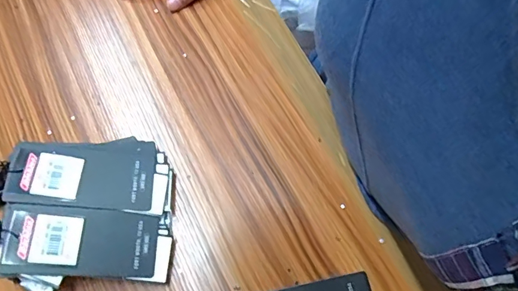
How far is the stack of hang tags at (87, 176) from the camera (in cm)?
35.0
